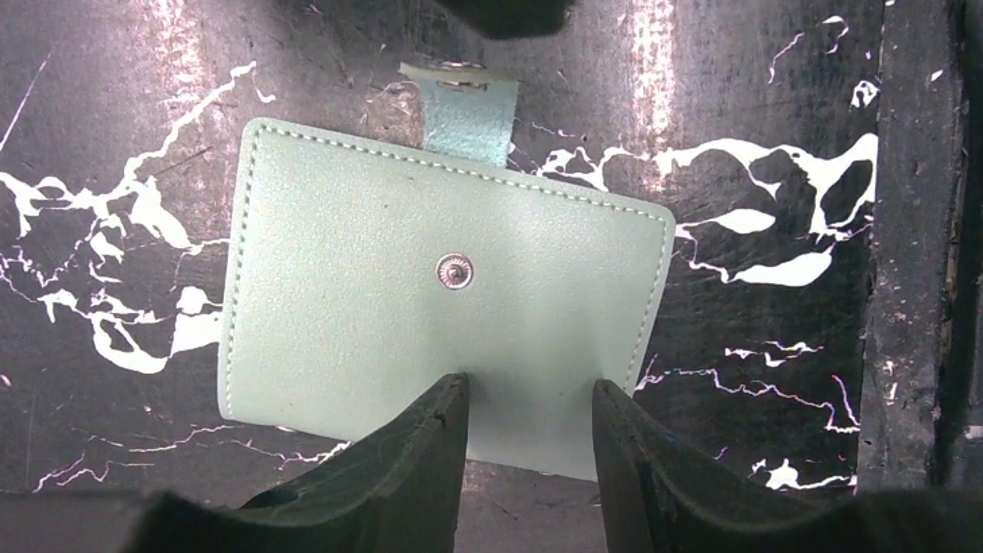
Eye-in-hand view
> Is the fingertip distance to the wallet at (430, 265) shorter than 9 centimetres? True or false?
True.
